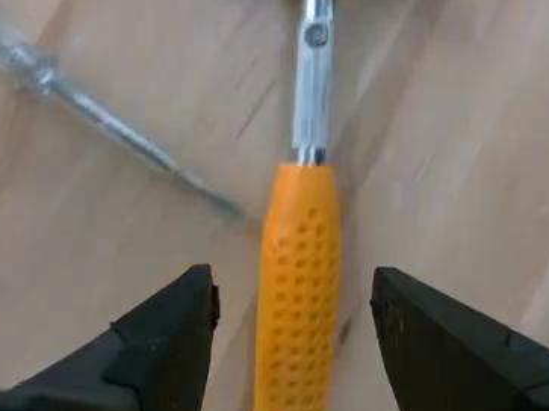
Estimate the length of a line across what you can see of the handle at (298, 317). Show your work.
True span ≈ 2.1 cm
Edge pixels: (259, 315), (336, 319)
Span in the image = √((336 - 259)² + (319 - 315)²) = 77 px
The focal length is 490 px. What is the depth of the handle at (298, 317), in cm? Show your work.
Distance from the camera = focal length · true span / span in the image = 490 · 2.1 / 77 = 13.4 cm
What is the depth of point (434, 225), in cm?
15.4
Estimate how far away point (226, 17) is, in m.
0.14
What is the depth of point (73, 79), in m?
0.13
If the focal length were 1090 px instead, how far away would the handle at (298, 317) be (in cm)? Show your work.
Distance from the camera = focal length · true span / span in the image = 1090 · 2.1 / 77 = 29.7 cm
